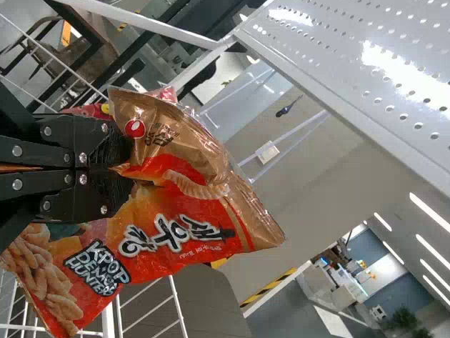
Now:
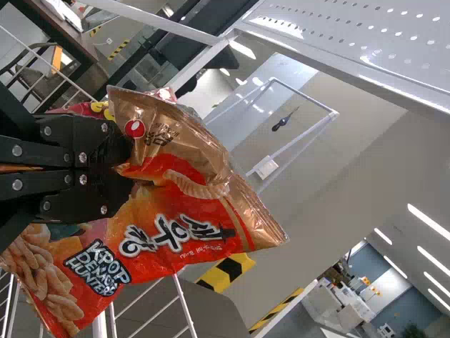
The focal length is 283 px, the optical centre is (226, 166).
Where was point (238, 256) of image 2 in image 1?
hidden
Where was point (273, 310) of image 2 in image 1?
[266, 286]
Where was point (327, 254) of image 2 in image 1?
[322, 238]
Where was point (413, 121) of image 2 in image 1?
hidden
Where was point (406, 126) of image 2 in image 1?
hidden
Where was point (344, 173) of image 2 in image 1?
[343, 162]
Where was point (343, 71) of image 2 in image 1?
[315, 95]
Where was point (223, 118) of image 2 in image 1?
[230, 101]
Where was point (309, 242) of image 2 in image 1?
[305, 226]
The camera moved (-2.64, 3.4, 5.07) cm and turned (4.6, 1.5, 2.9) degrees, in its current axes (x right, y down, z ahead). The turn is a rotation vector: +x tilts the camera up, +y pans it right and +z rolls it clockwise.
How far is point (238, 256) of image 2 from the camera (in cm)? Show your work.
Match in image 1: hidden, so can't triangulate
Depth by eye ~ 144.1 cm
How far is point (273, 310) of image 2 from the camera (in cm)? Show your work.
Match in image 1: (266, 286)
Lens distortion: small
Without the rotation = (266, 286) rotated by (-4.6, -1.5, -2.9) degrees = (267, 311)
Shift in x = 267 - 273 = -6 px, too small to triangulate
Depth by eye ~ 190.9 cm
